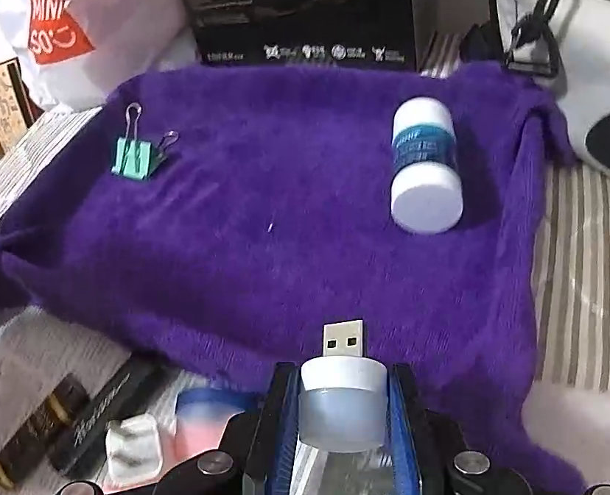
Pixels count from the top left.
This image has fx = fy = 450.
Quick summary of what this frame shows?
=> A gripper holds a small white item with a metal USB connector in front of a purple cloth, with a few other objects on and around the cloth.
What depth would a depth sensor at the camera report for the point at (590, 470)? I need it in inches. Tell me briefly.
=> 5.3 in.
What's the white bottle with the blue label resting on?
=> The purple cloth
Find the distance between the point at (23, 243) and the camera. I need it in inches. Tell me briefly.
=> Around 10.8 in.
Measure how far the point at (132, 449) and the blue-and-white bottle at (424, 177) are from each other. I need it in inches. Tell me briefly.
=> Close to 7.0 in.
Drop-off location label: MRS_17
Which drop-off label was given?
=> The drop-off label is MRS_17.
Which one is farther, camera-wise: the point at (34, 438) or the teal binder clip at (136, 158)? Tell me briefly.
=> Looks like the teal binder clip.
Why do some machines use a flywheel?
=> A flywheel stores rotational energy and smooths out changes in speed.
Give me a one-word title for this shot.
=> Gripping
